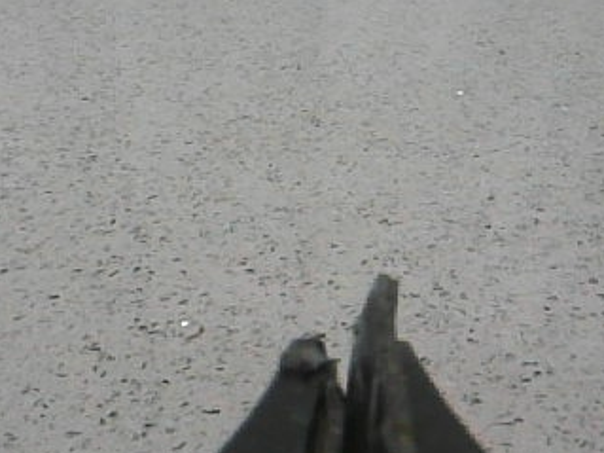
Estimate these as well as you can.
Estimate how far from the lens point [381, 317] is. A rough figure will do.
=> Approximately 126 mm.
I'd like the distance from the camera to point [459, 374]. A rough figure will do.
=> 234 mm.
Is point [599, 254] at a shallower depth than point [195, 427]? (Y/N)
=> N
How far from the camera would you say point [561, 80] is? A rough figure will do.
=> 414 mm or so.
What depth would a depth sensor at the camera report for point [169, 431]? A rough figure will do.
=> It's 217 mm away.
